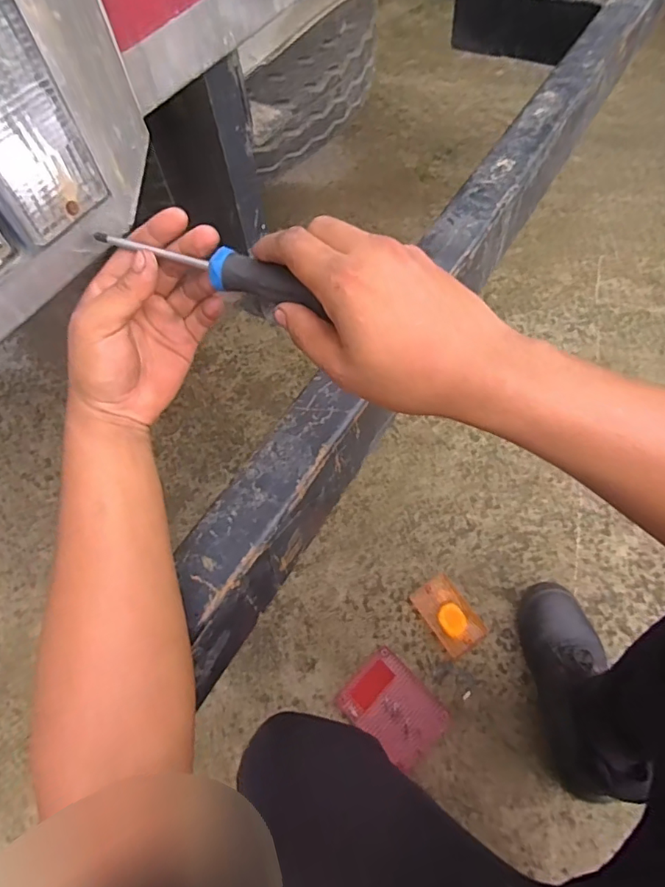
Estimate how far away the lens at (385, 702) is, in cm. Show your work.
Edge pixels: (356, 674), (432, 746)
Physical size ≈ 16.6 cm
Size in pixels = sqrt((432 - 356)^2 + (746 - 674)^2) = 105 px
Focal length ≈ 510 px
Depth = focal length * physical size / size in pixels = 510 * 16.6 / 105 = 80.6 cm
